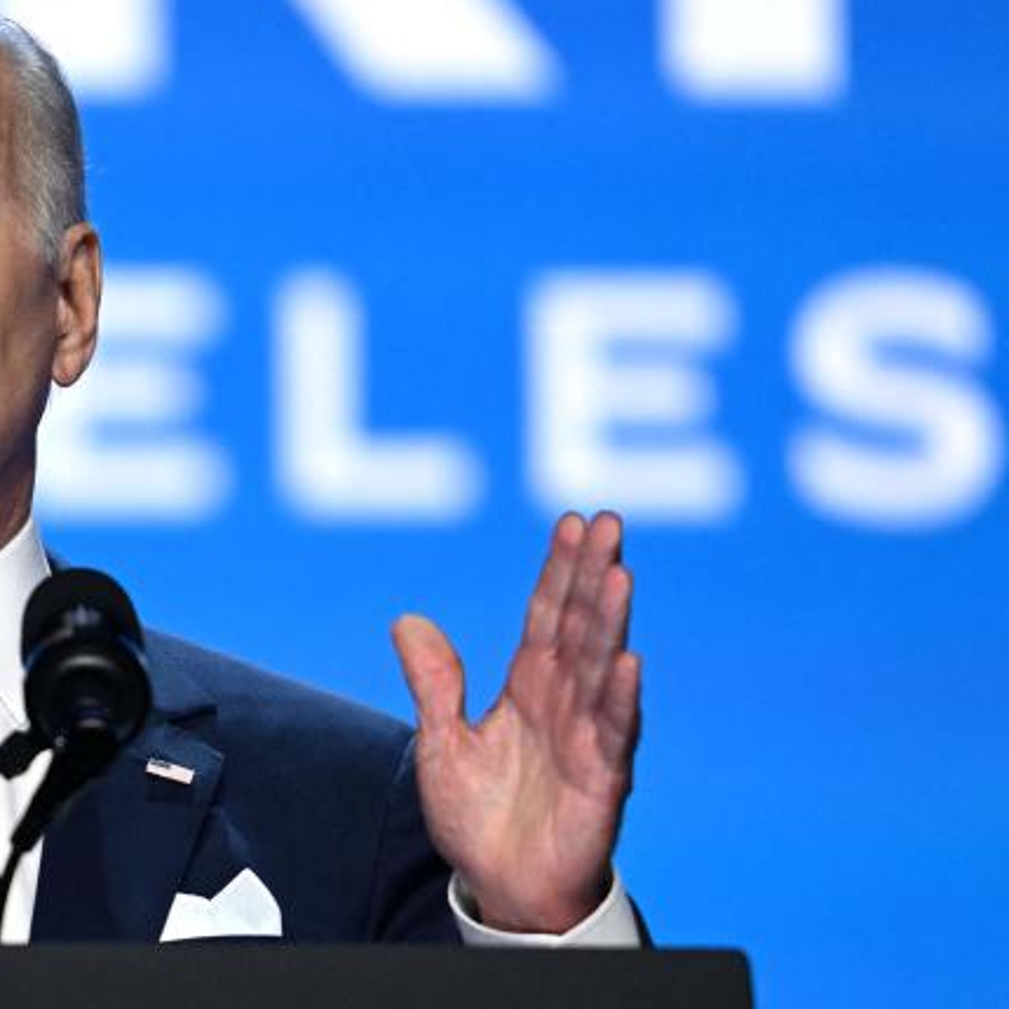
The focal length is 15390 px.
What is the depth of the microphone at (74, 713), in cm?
590.6
